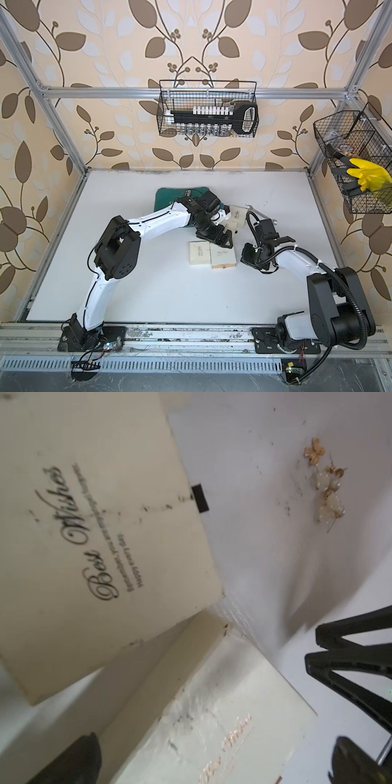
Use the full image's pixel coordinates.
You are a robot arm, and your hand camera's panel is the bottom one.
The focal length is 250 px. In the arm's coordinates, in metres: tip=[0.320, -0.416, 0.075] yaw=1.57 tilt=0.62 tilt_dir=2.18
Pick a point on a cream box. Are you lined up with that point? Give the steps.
Cream box: pixel (206, 734)
Spot straight below the gripper: (195, 725)
Offset right in the picture ~ 0.005 m
Offset up in the picture ~ -0.006 m
Picture right, in the arm's axes = (cos(yaw), sin(yaw)) = (cos(1.57), sin(1.57)) = (0.001, 1.000)
Picture up, in the arm's axes = (-sin(yaw), cos(yaw)) = (-1.000, 0.001)
Move = offset right * picture right + offset up * picture up = 0.005 * (0.001, 1.000) + (-0.006) * (-1.000, 0.001) = (0.006, 0.005) m
Target = tip + move = (0.320, -0.416) + (0.006, 0.005) = (0.326, -0.411) m
Length of the move = sqrt(0.006**2 + 0.005**2) = 0.008 m
Lined up (within 0.02 m)? 0.008 < 0.02, so yes
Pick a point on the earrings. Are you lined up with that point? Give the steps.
Earrings: pixel (326, 487)
Spot straight below the gripper: (195, 725)
Offset right in the picture ~ 0.108 m
Offset up in the picture ~ 0.117 m
Picture right, in the arm's axes = (cos(yaw), sin(yaw)) = (cos(1.57), sin(1.57)) = (0.001, 1.000)
Picture up, in the arm's axes = (-sin(yaw), cos(yaw)) = (-1.000, 0.001)
Move = offset right * picture right + offset up * picture up = 0.108 * (0.001, 1.000) + 0.117 * (-1.000, 0.001) = (-0.117, 0.108) m
Target = tip + move = (0.320, -0.416) + (-0.117, 0.108) = (0.203, -0.308) m
Length of the move = sqrt((-0.117)**2 + 0.108**2) = 0.159 m
Lined up (within 0.02 m)? 0.159 >= 0.02, so no
